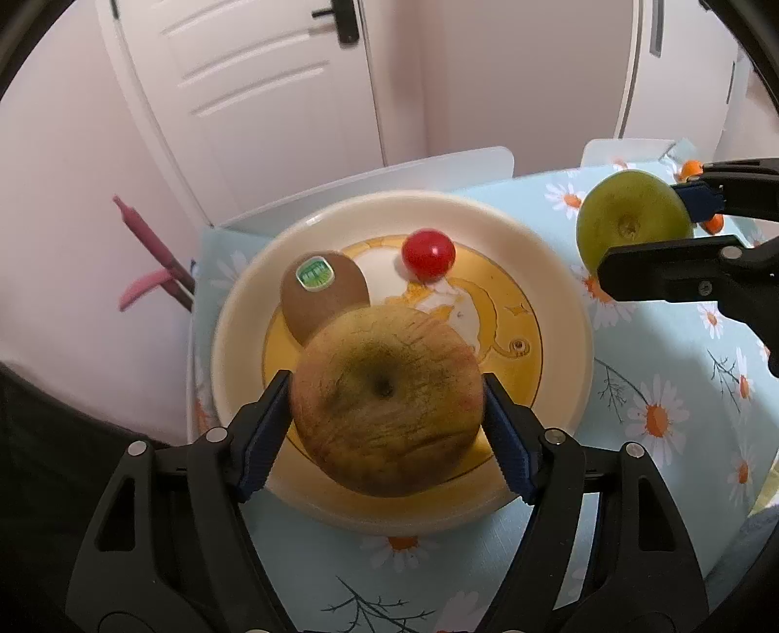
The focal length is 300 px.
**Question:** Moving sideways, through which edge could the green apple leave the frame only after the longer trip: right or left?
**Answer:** left

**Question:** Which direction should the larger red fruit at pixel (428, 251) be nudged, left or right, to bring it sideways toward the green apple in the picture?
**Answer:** right

